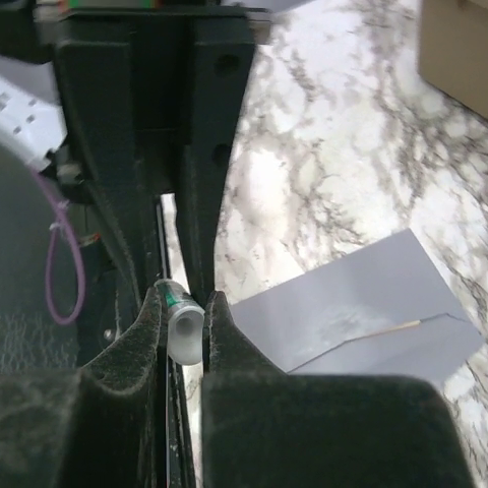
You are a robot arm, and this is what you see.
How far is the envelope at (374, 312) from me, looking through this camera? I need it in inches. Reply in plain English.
That's 15.6 in.
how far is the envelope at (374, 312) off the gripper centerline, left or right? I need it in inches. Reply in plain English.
Probably 6.6 in to the right.
